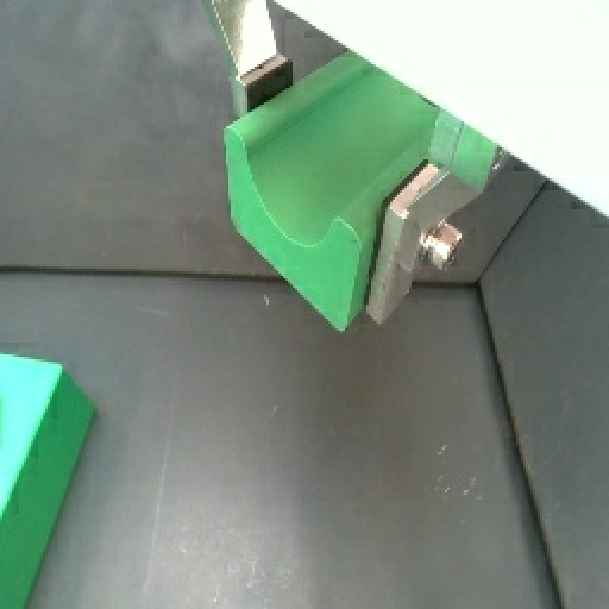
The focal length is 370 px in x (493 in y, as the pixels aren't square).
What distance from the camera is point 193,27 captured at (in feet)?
0.944

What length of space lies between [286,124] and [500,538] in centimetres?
23.6

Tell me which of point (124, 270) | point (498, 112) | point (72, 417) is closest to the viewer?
point (498, 112)

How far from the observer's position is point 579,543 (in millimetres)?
220

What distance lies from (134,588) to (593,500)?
280 mm

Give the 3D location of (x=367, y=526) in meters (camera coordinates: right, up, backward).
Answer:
(0.046, -0.108, -0.243)

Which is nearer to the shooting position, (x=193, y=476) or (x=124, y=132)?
(x=193, y=476)

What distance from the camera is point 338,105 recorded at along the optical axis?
0.158 metres

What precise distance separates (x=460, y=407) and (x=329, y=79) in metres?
0.211

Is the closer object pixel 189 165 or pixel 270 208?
pixel 270 208

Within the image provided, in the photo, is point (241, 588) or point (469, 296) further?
point (469, 296)

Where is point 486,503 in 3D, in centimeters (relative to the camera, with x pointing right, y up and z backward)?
(12.8, -10.0, -25.0)

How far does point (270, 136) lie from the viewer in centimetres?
13.7

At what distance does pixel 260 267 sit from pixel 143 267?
0.102 metres

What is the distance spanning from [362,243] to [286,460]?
0.600ft

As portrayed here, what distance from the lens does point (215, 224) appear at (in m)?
0.315

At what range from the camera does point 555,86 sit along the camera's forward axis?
0.061 meters

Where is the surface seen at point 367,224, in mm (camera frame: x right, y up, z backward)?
(21, 18, -109)

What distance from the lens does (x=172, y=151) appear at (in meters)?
0.304

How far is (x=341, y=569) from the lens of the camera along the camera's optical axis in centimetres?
23.1

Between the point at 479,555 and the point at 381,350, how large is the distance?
123 mm

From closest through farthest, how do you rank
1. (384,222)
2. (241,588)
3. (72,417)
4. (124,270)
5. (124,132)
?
1. (384,222)
2. (241,588)
3. (72,417)
4. (124,132)
5. (124,270)

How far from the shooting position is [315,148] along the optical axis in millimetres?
147
